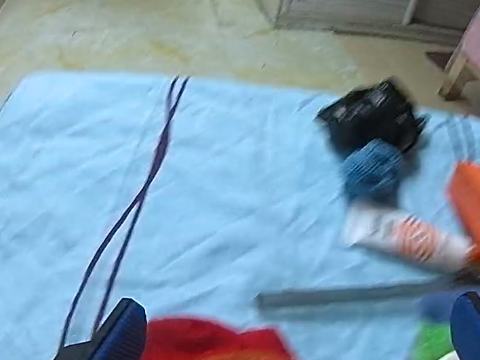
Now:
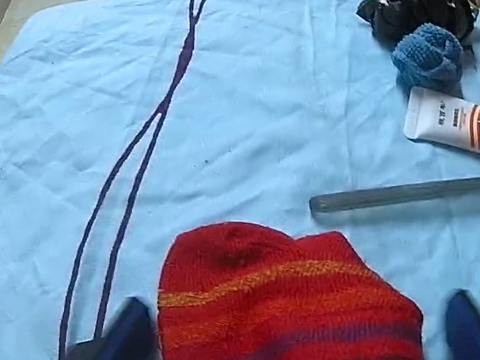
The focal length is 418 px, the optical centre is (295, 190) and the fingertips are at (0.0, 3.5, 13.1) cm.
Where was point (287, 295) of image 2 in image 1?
out of view
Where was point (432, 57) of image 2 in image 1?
[374, 174]
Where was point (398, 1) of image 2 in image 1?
[352, 116]
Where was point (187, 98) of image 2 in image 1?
[161, 192]
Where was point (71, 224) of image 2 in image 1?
[59, 297]
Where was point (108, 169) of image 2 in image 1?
[92, 252]
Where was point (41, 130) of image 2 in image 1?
[32, 204]
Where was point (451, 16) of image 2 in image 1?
[398, 131]
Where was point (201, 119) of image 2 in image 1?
[172, 214]
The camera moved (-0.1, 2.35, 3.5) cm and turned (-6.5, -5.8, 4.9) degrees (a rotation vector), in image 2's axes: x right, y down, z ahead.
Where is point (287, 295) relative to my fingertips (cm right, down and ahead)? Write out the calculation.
Match in image 1: out of view, so can't triangulate
Estimated depth: about 11.0 cm
Right of the camera = (x - centre x) * depth / focal length = (287 - 295) * 11.0 / 418 = -0.2 cm
Down from the camera = (y - centre y) * depth / focal length = (295 - 190) * 11.0 / 418 = 2.8 cm
From the fingertips = (right, down, depth) - fingertips = (-0.2, 2.8, 11.0) - (0.0, 3.5, 13.1) = (-0.2, -0.7, -2.1) cm
Would the fingertips close on that exact spot? maybe
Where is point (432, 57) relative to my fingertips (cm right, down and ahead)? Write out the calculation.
Match in image 1: (374, 174)
Lens distortion: too large to triangulate
Estimated depth: about 17.4 cm
Right of the camera: about 6.2 cm
Down from the camera: about -6.0 cm
From the fingertips = (right, down, depth) - fingertips = (6.2, -6.0, 17.4) - (0.0, 3.5, 13.1) = (6.2, -9.5, 4.3) cm
Would the fingertips close on that exact spot? no
